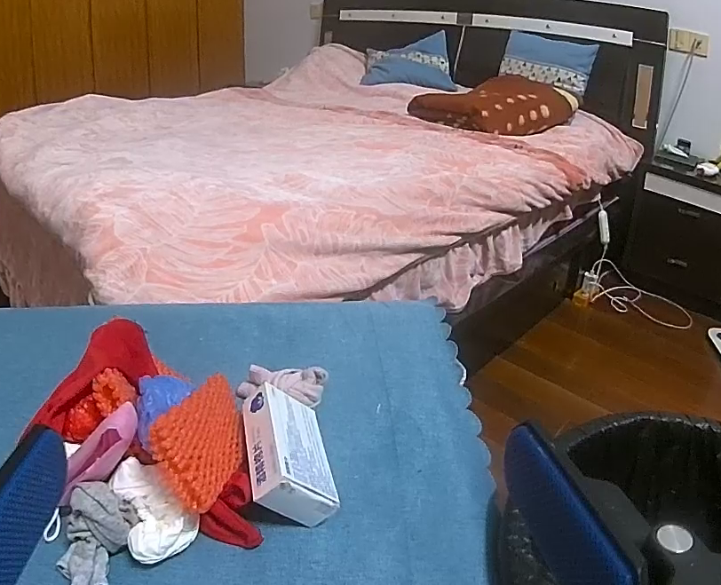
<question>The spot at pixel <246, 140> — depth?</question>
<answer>Looks like 138.5 centimetres.</answer>
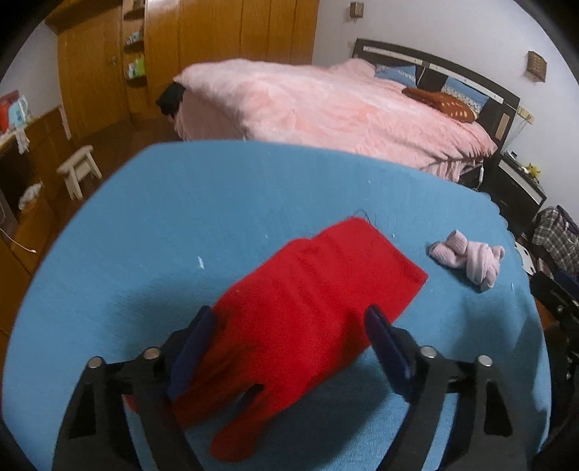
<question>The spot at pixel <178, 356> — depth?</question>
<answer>Looks like 6.8 centimetres.</answer>
